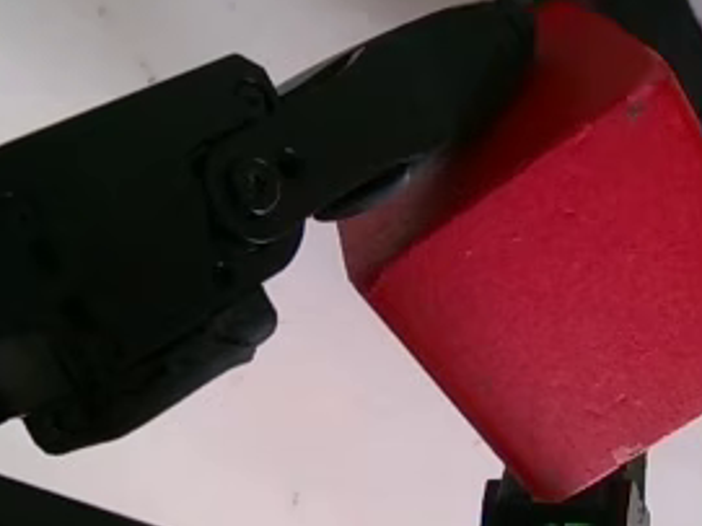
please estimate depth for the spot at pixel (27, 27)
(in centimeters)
22.3 centimeters
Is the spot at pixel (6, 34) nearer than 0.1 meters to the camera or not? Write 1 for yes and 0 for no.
0
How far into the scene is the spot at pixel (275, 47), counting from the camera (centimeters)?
20.4 centimeters
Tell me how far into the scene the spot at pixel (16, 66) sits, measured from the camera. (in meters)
0.233 meters
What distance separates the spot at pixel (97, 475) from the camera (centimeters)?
37.4 centimeters
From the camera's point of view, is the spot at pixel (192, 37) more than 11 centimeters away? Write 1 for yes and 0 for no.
1
